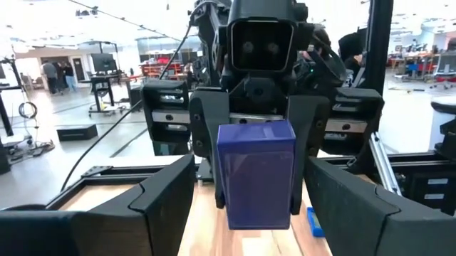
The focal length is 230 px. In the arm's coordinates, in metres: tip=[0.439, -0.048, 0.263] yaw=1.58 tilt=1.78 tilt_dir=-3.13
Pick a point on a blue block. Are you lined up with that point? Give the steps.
Blue block: at (255, 145)
Spot straight below the gripper: (250, 175)
Offset right in the image ≈ 0.002 m
Offset up in the image ≈ -0.009 m, ignoring height (the point only appears above the landing spot because of the viewpoint)
Image right, in the arm's axes = (cos(yaw), sin(yaw)) = (cos(1.58), sin(1.58)) = (-0.009, 1.000)
Image up, in the arm's axes = (-sin(yaw), cos(yaw)) = (-1.000, -0.009)
Move = offset right × image right + offset up × image up = 0.002 × (-0.009, 1.000) + (-0.009) × (-1.000, -0.009) = (0.009, 0.002) m
Goal = tip + move = (0.439, -0.048) + (0.009, 0.002) = (0.448, -0.046) m
Length of the move = √(0.009² + 0.002²) = 0.009 m
Lined up (within 0.02 m)? 0.009 < 0.02, so yes
